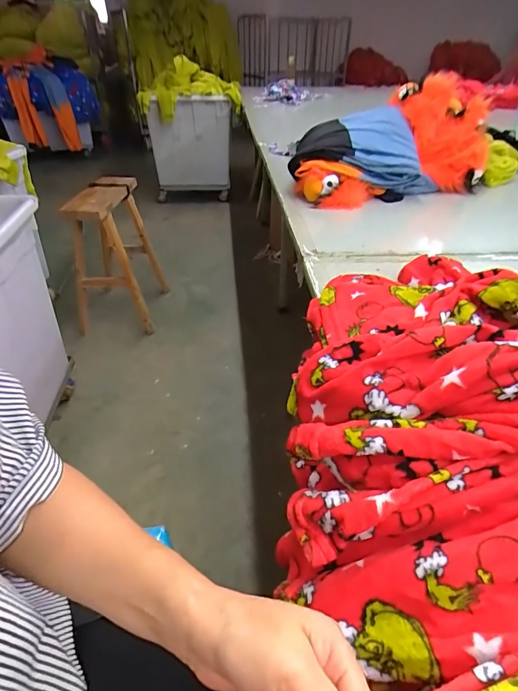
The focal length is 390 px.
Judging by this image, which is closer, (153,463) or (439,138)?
(439,138)

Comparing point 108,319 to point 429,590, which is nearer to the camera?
point 429,590

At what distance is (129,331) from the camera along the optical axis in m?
1.87

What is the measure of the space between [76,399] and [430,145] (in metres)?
1.55

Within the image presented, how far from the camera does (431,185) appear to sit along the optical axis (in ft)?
3.97

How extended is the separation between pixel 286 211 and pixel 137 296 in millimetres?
984

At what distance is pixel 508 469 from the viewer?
1.064 ft

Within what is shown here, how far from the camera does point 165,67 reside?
2.32 meters

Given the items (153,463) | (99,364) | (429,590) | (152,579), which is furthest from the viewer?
(99,364)

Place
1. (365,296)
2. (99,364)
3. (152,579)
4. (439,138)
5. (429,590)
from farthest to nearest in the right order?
(99,364) → (439,138) → (365,296) → (429,590) → (152,579)

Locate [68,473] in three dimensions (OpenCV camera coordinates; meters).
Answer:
(-0.152, 0.102, 0.311)

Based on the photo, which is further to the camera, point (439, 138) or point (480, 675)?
point (439, 138)

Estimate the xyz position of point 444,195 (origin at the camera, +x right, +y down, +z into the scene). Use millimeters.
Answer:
(562, -454, 1185)

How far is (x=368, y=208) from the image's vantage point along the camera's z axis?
1154mm

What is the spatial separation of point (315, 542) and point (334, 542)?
0.75 inches

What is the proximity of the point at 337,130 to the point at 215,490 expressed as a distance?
1.20m

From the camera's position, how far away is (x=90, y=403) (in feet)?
5.16

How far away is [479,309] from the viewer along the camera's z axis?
483 millimetres

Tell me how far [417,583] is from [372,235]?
1.05m

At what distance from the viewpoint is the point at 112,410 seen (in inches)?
61.24

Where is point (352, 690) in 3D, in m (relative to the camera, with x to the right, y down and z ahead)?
(0.048, 0.178, 0.202)

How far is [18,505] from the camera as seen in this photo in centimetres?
27.6

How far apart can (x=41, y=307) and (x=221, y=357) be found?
71.4 cm
